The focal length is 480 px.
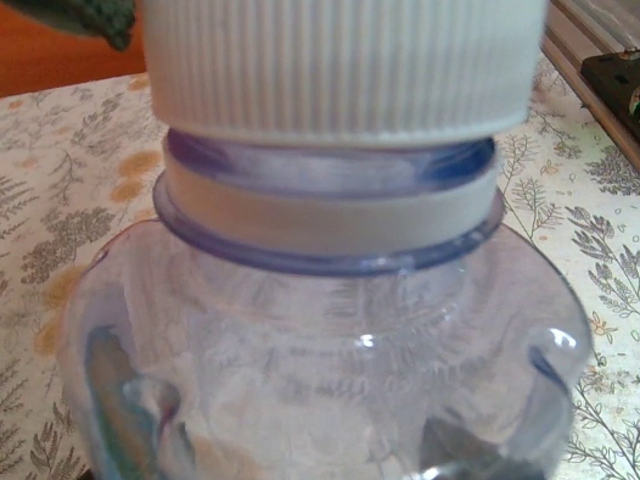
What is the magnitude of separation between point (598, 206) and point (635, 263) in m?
0.049

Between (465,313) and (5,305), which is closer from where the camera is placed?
(465,313)

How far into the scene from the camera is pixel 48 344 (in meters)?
0.286

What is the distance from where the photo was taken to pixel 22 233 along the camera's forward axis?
37.5cm

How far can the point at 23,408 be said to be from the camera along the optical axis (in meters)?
0.254

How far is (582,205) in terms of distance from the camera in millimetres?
305

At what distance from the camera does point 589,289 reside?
25.9 centimetres

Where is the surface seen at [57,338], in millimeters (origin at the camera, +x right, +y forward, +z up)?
(-165, 288, -61)

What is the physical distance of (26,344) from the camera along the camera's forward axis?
0.946ft

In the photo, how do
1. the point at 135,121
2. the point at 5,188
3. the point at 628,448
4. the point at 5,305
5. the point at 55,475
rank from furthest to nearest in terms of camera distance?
the point at 135,121 > the point at 5,188 > the point at 5,305 > the point at 55,475 > the point at 628,448

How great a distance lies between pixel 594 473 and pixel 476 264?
0.111m

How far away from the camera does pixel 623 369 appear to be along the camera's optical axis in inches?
8.82

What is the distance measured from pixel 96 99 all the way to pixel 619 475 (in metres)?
0.575

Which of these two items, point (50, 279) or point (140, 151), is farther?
point (140, 151)

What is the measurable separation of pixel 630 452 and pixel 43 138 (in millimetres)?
552

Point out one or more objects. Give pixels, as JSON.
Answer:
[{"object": "white ribbed cap", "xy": [336, 51]}, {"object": "bluish label-free bottle", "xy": [324, 368]}]

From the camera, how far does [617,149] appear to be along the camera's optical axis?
13.37 inches

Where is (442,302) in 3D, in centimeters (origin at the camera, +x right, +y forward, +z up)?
(6.5, 25.4, -3.3)
